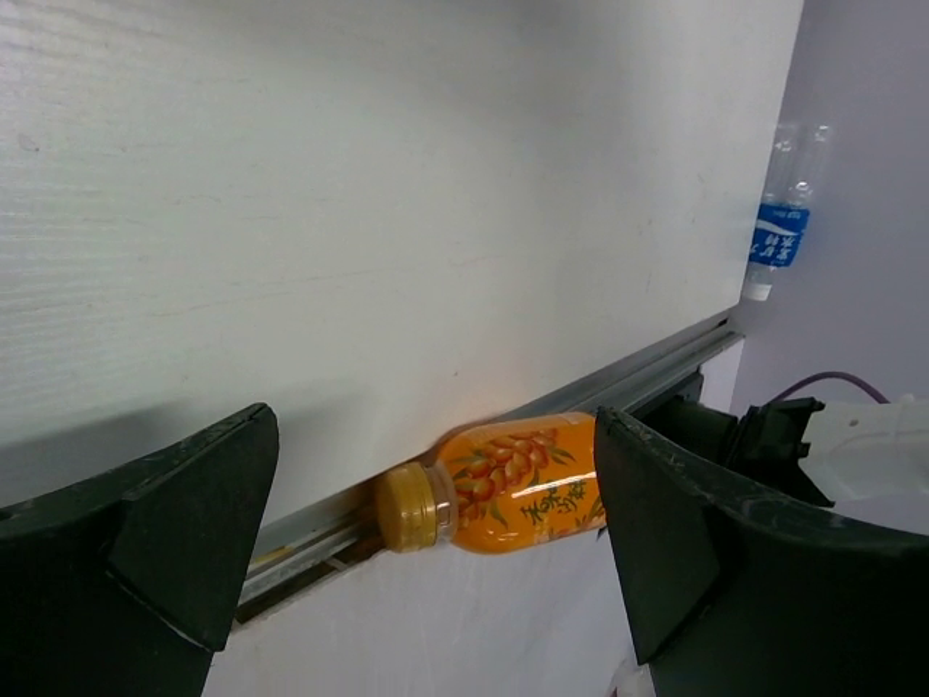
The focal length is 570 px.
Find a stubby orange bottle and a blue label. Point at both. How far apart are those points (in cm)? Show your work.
Stubby orange bottle: at (511, 485), depth ≈ 26.1 cm
Blue label: at (778, 228), depth ≈ 67.0 cm
Difference in the image plane ≈ 41.5 cm
Depth difference = 67.0 − 26.1 = 40.9 cm
Straight-line distance = √(difference in the image plane² + depth difference²) = √(41.5² + 40.9²) = 58.3 cm
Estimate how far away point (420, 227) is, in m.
0.236
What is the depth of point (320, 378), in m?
0.215
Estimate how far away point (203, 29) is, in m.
0.152
